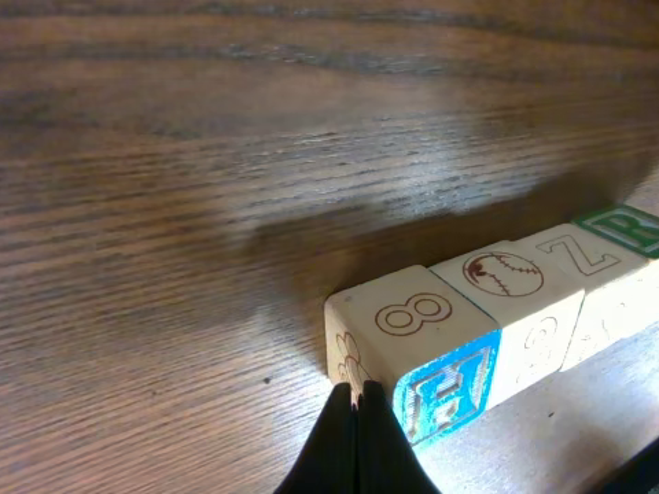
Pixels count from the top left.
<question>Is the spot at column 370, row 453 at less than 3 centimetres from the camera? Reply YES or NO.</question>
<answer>NO</answer>
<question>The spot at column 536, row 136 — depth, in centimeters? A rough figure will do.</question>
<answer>The spot at column 536, row 136 sits about 12 centimetres away.</answer>
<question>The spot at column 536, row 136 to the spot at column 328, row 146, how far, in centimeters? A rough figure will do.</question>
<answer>The distance is about 6 centimetres.</answer>
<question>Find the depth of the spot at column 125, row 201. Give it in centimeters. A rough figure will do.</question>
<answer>Somewhere near 8 centimetres.</answer>
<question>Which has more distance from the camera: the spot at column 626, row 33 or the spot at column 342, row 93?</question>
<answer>That's the spot at column 626, row 33.</answer>
